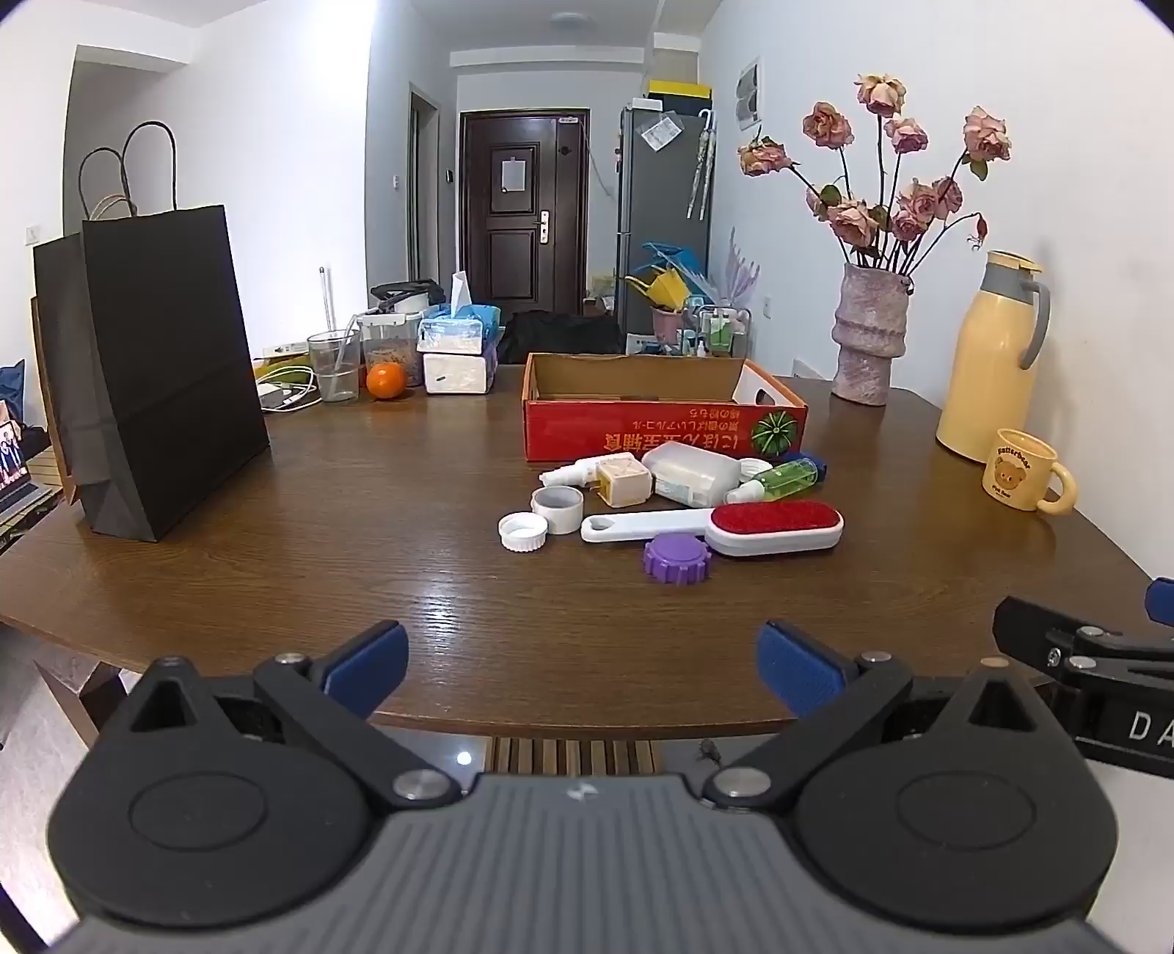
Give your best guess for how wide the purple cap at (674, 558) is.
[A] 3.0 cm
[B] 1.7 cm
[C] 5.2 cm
[C]
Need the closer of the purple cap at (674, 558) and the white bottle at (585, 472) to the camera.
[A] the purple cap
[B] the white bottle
[A]
